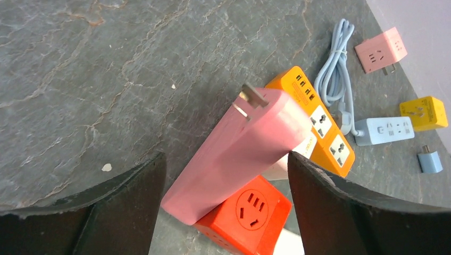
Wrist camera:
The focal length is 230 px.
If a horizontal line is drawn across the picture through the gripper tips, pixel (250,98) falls above it.
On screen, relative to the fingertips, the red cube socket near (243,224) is lower.
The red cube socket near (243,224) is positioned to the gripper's right.
